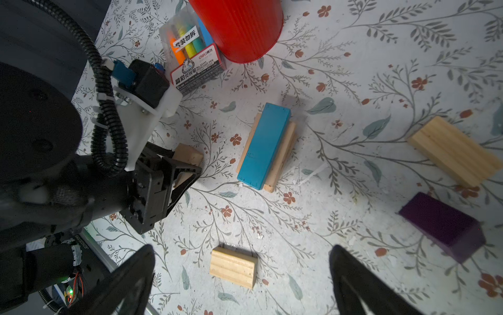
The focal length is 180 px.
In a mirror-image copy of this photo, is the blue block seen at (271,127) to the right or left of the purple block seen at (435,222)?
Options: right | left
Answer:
right
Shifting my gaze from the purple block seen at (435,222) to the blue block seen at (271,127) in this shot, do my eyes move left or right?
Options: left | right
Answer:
left
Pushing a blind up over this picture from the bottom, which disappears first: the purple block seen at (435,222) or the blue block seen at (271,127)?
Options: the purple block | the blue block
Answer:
the purple block
